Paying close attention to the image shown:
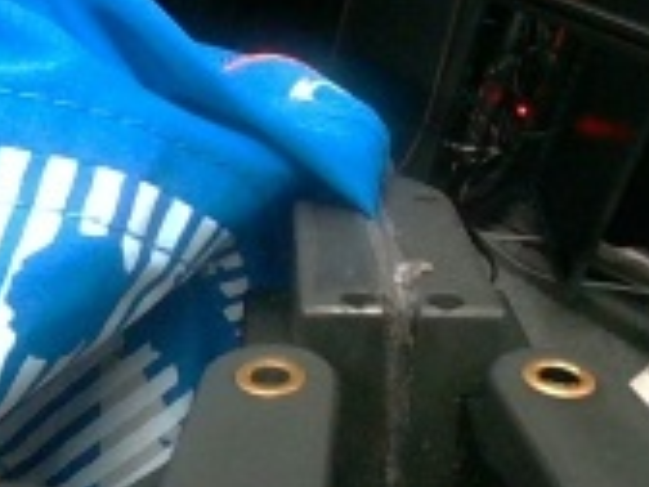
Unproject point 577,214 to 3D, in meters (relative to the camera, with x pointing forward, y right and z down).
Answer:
(1.854, 0.546, -0.064)

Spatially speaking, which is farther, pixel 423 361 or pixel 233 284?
pixel 233 284

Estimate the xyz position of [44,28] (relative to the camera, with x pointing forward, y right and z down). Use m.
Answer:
(0.115, -0.039, -0.030)

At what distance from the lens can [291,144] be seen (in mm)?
118

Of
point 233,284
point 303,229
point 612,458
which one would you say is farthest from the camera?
point 233,284

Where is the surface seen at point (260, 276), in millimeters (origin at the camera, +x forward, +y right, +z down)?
(126, -10, 5)

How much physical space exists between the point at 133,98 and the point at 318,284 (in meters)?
0.04

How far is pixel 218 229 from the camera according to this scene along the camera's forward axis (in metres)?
0.12

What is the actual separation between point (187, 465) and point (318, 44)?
1.57 metres

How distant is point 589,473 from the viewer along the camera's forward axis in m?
0.06

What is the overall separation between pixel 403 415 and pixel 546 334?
1.89m

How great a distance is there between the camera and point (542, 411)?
7.1cm

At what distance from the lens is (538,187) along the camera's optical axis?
7.196 ft

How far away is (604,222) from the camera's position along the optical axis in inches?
67.88

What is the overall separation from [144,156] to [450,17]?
1420 millimetres

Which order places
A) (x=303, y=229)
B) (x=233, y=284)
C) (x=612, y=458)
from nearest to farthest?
(x=612, y=458) → (x=303, y=229) → (x=233, y=284)

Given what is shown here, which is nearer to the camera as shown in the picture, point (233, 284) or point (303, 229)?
point (303, 229)

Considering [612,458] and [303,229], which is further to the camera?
[303,229]

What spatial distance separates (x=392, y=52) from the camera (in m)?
1.54

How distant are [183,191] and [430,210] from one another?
3.5 centimetres

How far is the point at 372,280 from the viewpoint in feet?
0.30

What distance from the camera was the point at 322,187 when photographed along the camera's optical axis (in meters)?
0.12
